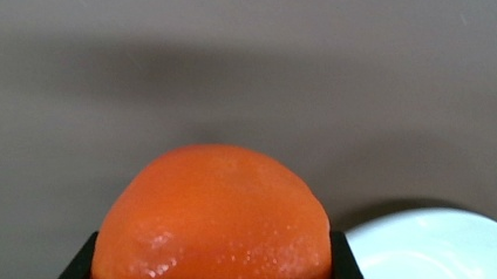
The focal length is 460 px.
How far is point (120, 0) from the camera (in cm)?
23.4
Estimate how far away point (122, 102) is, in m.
0.25
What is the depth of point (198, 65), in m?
0.25
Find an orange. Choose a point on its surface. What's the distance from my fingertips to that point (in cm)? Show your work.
Where the fingertips would meet: at (217, 249), depth ≈ 16.4 cm
Orange: at (212, 251), depth ≈ 11.4 cm
Forward = object depth - fingertip depth = 11.4 - 16.4 = -5.0 cm
Right of the fingertips ≈ 0.2 cm
Down from the fingertips ≈ -1.9 cm
Straight-line distance = sqrt(forward^2 + right^2 + down^2) = sqrt((-5.0)^2 + 0.2^2 + (-1.9)^2) = 5.4 cm
